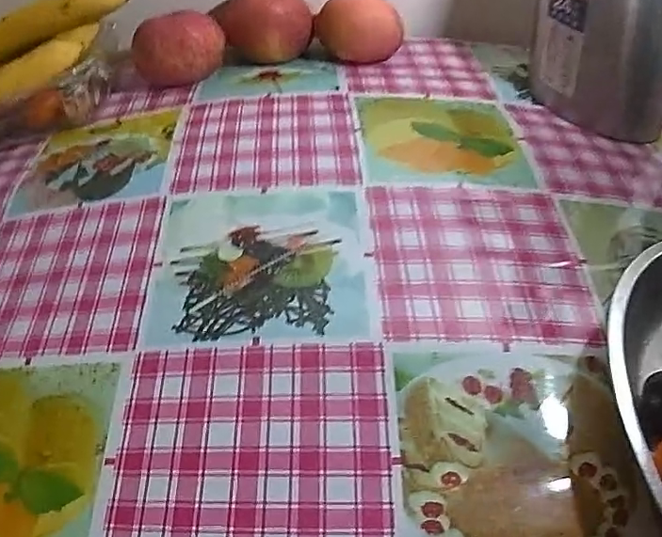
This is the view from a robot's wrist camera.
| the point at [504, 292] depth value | 30 centimetres. |
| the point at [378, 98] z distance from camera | 44 centimetres. |
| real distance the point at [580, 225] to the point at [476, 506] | 20 centimetres. |
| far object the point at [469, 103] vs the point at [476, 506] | The point at [469, 103]. |
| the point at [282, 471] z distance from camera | 23 centimetres. |
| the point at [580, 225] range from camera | 34 centimetres. |
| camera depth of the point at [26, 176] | 39 centimetres. |
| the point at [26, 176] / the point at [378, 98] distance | 27 centimetres. |
